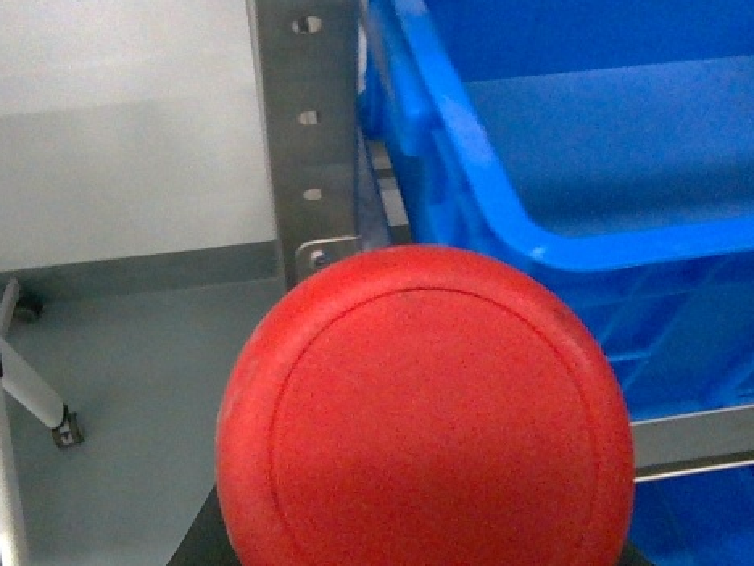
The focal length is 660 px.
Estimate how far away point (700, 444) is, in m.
0.369
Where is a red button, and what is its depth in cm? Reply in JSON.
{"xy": [424, 458], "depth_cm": 6.1}
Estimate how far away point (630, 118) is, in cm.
51.3
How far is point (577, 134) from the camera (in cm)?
50.4
